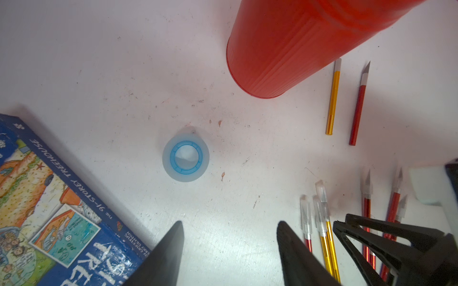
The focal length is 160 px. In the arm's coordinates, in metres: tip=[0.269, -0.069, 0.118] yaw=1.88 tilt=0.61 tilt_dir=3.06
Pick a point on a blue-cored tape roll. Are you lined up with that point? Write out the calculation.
Blue-cored tape roll: pixel (185, 155)
Where the gripper would land if lowered vertically: (207, 192)
Error right in the image ≈ -0.027 m
Error up in the image ≈ 0.042 m
Image right, in the arm's axes = (cos(yaw), sin(yaw)) = (cos(1.88), sin(1.88)) = (-0.304, 0.953)
Image up, in the arm's axes = (-sin(yaw), cos(yaw)) = (-0.953, -0.304)
Move = error right × image right + error up × image up = -0.027 × (-0.304, 0.953) + 0.042 × (-0.953, -0.304) = (-0.032, -0.038) m
Goal = tip + move = (0.269, -0.069) + (-0.032, -0.038) = (0.237, -0.107) m
Distance to move = √((-0.032)² + (-0.038)²) = 0.050 m
Lined up (within 0.02 m)? 0.050 ≥ 0.02, so no
